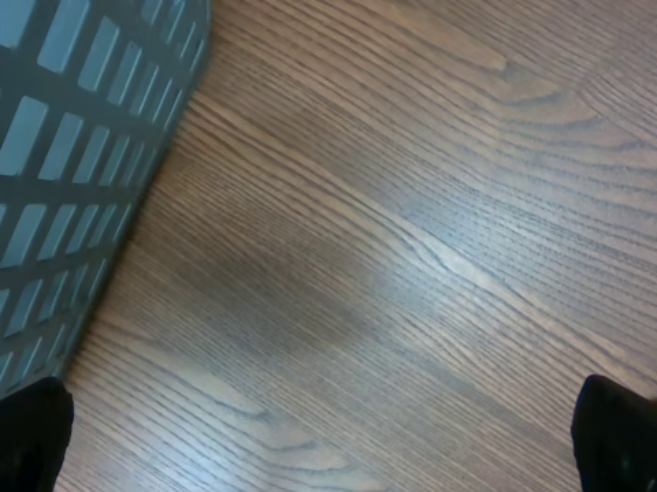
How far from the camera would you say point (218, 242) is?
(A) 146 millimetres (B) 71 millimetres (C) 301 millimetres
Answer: (C)
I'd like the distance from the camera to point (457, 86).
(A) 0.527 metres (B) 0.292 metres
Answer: (B)
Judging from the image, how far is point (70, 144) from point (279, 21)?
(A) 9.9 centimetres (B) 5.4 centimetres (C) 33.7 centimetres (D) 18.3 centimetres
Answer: (D)
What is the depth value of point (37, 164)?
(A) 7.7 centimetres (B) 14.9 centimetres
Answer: (B)
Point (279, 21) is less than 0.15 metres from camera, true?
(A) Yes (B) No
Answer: (B)
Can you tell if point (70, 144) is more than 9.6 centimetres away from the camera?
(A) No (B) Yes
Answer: (B)
